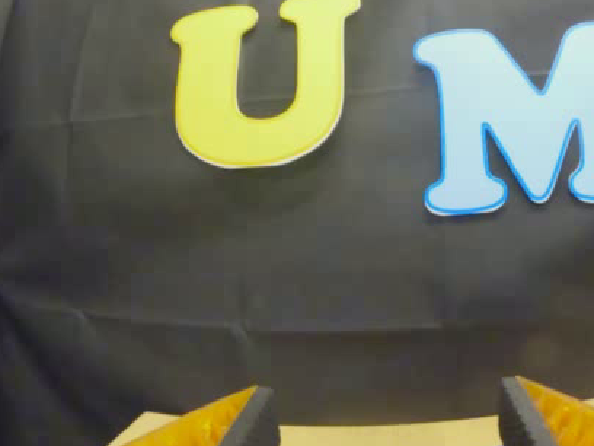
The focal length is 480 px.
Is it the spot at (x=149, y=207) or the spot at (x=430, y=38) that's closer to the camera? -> That's the spot at (x=430, y=38).
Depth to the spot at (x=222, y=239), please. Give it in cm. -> The spot at (x=222, y=239) sits about 81.4 cm away.
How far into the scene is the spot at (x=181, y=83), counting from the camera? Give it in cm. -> 85.7 cm from the camera.
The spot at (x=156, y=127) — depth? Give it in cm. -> Close to 86.9 cm.
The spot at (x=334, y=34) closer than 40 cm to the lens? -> No
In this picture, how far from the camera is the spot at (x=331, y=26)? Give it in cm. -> I'd estimate 77.3 cm.
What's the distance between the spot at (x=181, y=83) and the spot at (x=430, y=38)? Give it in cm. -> It's about 48.0 cm.
